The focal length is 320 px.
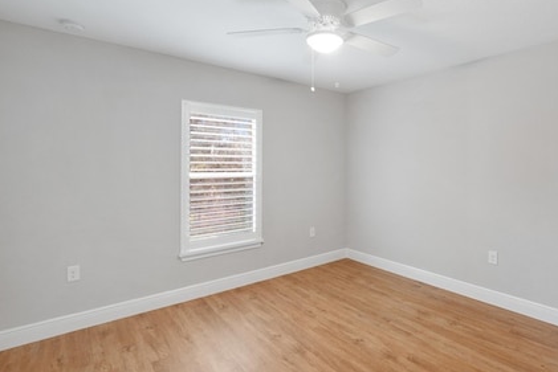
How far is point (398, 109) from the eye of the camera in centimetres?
387

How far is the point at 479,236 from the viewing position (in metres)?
3.07

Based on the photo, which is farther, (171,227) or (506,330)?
(171,227)

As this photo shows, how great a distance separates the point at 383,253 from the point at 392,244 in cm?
23

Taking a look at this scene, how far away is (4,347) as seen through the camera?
2.83 meters

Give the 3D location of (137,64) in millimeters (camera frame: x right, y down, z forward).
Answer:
(-1281, -1154, 3192)

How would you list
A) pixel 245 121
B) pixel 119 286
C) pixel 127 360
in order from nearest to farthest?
pixel 127 360
pixel 119 286
pixel 245 121

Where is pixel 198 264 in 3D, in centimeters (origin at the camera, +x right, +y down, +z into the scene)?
(-80, 81, 363)

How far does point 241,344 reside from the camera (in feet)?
8.66

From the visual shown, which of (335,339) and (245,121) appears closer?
(335,339)

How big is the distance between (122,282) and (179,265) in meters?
0.50

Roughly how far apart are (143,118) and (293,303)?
2.32 m

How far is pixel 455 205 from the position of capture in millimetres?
3291

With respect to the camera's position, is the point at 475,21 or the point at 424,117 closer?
the point at 475,21

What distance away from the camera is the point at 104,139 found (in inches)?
122

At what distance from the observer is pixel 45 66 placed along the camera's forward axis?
9.39ft

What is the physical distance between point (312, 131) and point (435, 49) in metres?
1.97

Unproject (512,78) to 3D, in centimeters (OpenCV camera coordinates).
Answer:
(224, -103, 269)

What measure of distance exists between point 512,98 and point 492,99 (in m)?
0.19

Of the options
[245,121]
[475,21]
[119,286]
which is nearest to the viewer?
[475,21]

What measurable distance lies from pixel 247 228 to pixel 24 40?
2.57 meters

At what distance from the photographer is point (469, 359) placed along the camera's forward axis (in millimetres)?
2185

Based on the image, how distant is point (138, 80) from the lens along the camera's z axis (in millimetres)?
3209
